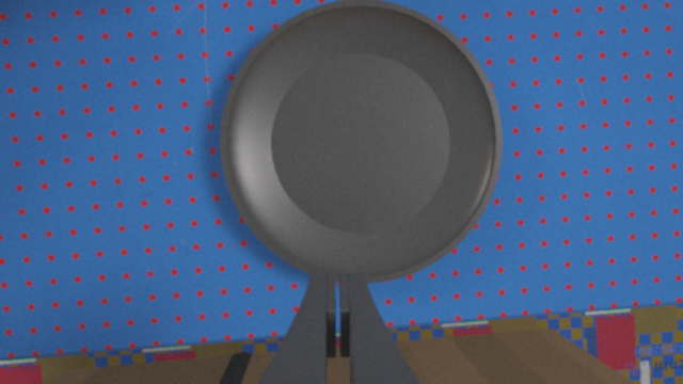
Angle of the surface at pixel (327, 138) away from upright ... 90 degrees
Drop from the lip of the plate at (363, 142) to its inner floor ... 1.0 cm
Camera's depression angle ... 86 degrees
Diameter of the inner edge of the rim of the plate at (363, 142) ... 12.6 cm
